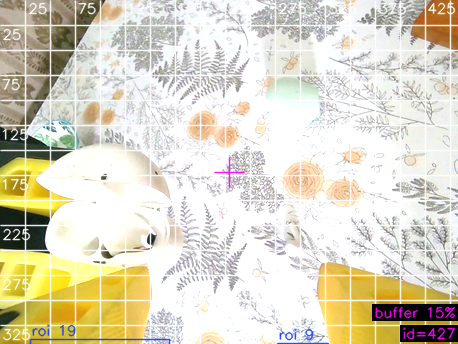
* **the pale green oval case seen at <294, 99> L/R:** right
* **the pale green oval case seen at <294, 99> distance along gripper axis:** 22 centimeters
